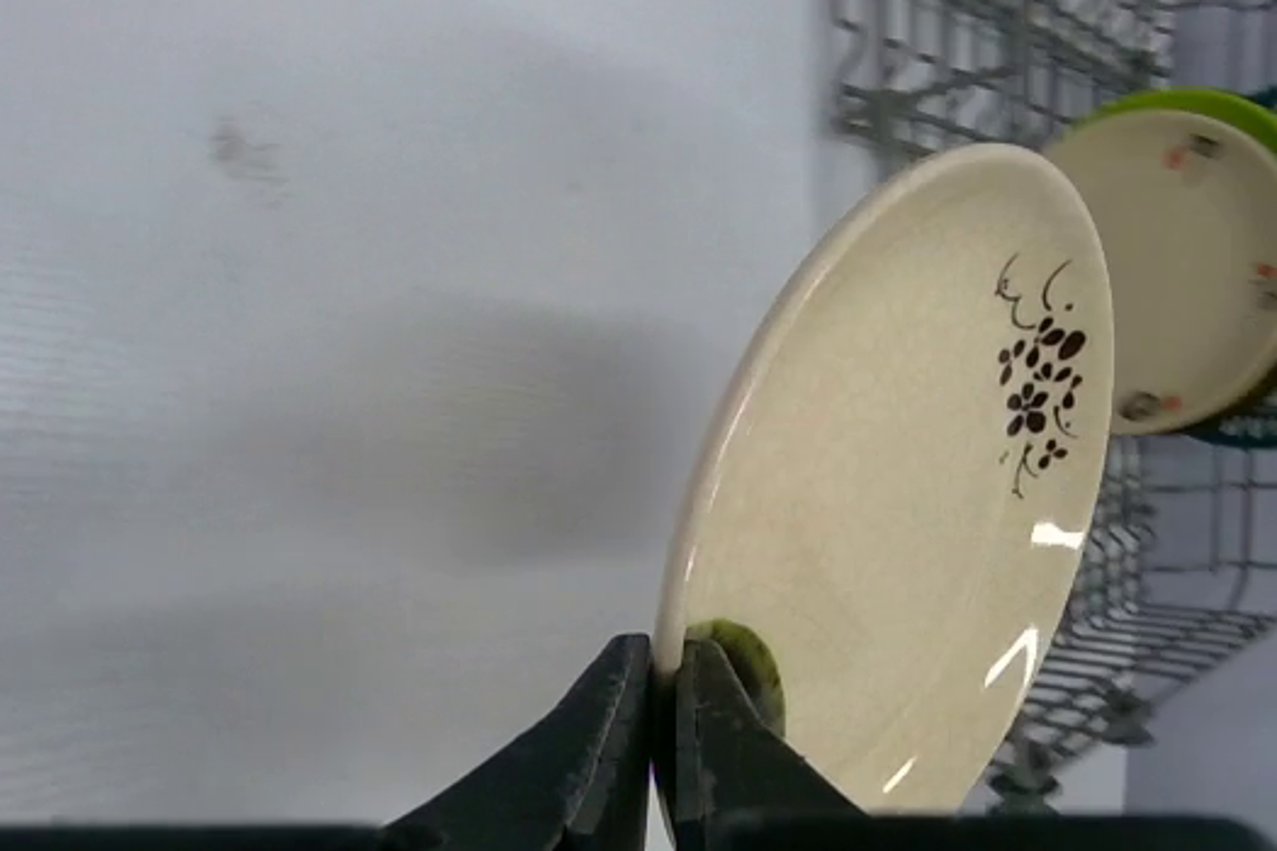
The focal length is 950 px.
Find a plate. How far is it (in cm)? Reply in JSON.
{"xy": [1195, 210], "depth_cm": 43.9}
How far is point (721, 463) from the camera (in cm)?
13.6
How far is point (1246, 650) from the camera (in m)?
0.696
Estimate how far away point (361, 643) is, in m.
0.275
